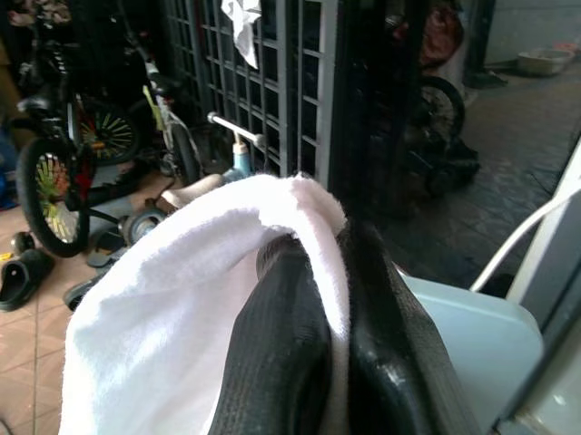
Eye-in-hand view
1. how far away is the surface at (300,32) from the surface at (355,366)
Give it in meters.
The distance is about 1.116 meters.
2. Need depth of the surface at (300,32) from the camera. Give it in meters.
Roughly 1.037 meters from the viewpoint.
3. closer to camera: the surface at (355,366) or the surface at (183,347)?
The surface at (355,366) is closest.
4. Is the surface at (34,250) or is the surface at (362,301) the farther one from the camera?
The more distant is the surface at (34,250).
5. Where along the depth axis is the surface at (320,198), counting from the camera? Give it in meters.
Estimated at 0.074 meters.
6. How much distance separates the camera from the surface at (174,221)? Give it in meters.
Approximately 0.078 meters.
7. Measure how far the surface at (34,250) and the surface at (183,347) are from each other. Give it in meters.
Just about 1.471 meters.
